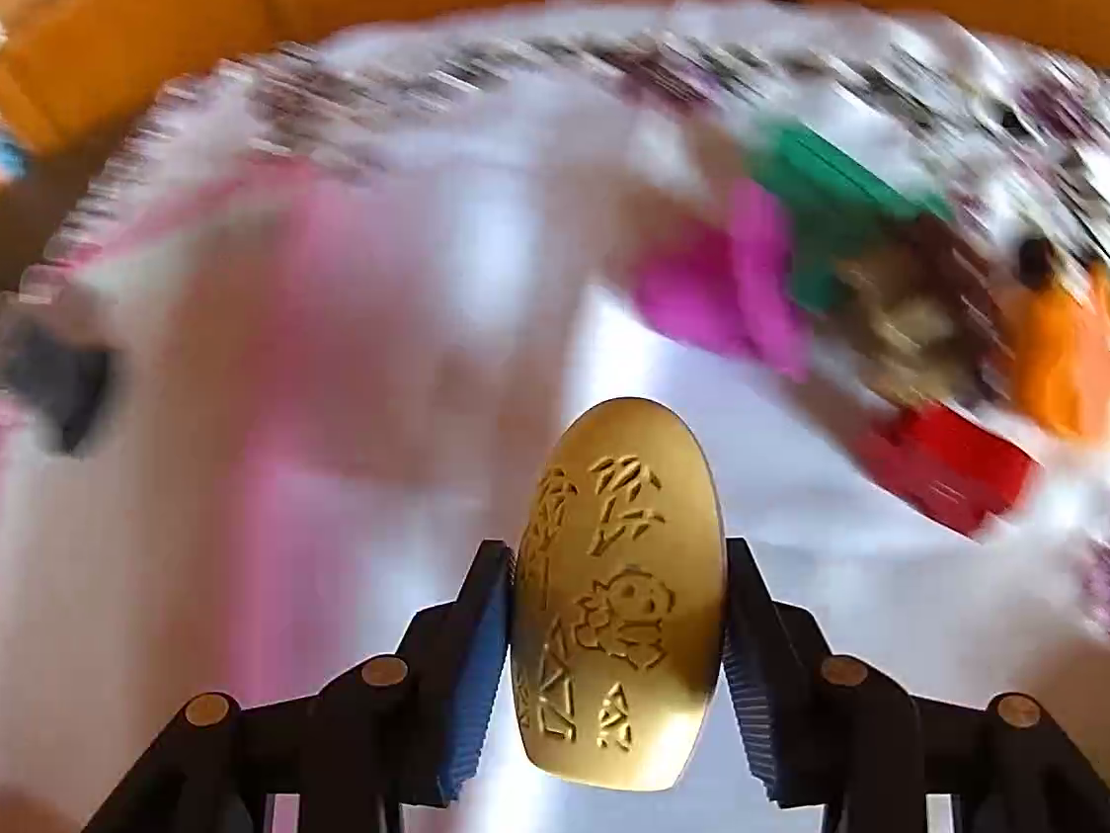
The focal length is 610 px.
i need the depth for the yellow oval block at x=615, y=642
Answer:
9.4 centimetres.
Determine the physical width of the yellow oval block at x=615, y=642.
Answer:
3.7 centimetres.
